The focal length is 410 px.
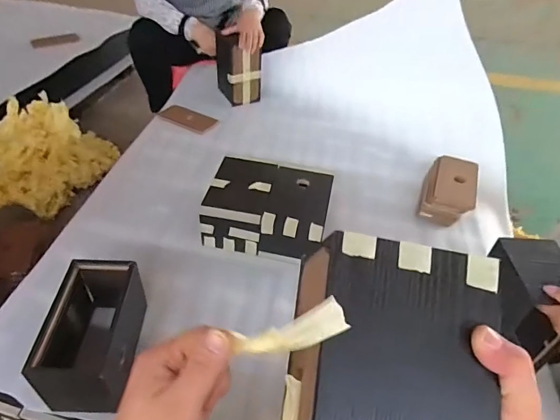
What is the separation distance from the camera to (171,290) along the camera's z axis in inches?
33.16

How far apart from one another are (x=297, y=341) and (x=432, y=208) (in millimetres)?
831

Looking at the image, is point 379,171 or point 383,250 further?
point 379,171

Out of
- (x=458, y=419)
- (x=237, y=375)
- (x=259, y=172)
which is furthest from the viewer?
(x=259, y=172)

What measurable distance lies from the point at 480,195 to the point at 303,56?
733 millimetres

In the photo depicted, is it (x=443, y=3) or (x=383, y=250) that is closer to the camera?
(x=383, y=250)

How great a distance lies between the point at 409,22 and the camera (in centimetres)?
115.5

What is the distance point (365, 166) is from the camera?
127.0 cm

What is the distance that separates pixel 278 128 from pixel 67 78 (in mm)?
826

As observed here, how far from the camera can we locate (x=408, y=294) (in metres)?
0.297

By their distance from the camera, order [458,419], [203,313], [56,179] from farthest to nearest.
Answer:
1. [56,179]
2. [203,313]
3. [458,419]

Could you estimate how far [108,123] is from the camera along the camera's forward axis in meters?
2.035

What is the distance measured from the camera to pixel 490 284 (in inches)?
12.16

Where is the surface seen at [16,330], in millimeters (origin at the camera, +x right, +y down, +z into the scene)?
(-506, 232, 743)

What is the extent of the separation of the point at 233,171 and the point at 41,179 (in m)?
0.709

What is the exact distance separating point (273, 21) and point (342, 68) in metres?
0.471

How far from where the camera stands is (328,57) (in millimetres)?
1372

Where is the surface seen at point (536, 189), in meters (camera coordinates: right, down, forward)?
(1.150, -0.087, 1.887)

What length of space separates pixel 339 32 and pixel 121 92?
3.945ft

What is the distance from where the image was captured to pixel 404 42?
119.2cm

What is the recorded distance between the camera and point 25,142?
1.226 meters

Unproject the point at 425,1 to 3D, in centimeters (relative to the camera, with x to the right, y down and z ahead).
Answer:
(37.1, -53.3, 110.0)

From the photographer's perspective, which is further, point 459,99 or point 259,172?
point 459,99
